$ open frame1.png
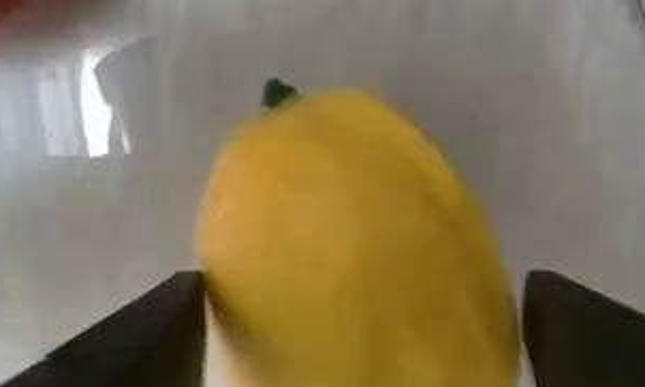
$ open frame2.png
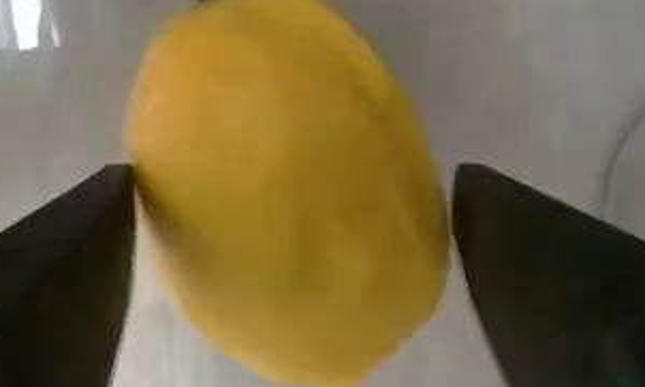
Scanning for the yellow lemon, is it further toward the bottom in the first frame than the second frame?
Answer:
Yes.
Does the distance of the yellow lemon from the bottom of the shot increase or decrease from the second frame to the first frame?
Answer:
Decrease.
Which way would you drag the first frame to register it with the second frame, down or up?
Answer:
Up.
